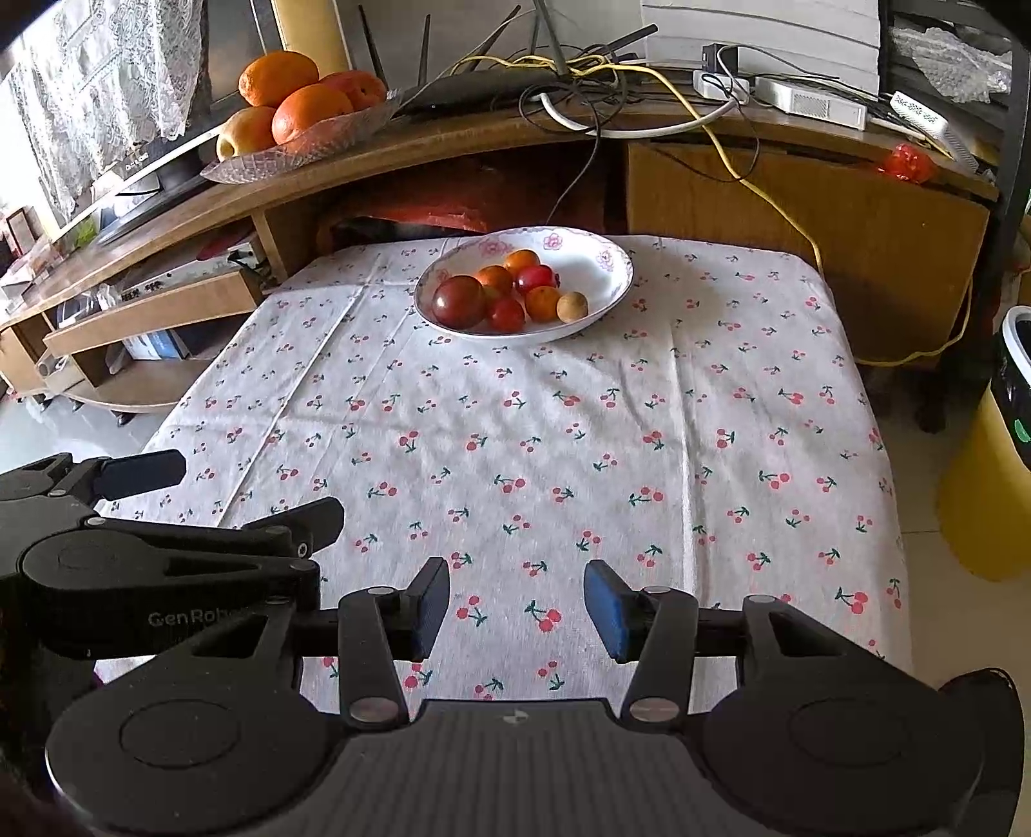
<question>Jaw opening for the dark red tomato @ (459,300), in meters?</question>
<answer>Edge to edge, the dark red tomato @ (459,300) spans 0.041 meters.</answer>
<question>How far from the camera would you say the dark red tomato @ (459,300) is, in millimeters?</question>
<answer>Measured from the camera, the dark red tomato @ (459,300) is 339 millimeters away.</answer>
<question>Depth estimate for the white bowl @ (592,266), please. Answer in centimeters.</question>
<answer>The white bowl @ (592,266) is at a depth of 40.3 centimeters.</answer>
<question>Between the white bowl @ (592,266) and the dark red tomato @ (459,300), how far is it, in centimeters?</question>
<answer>The dark red tomato @ (459,300) and the white bowl @ (592,266) are 13.9 centimeters apart.</answer>
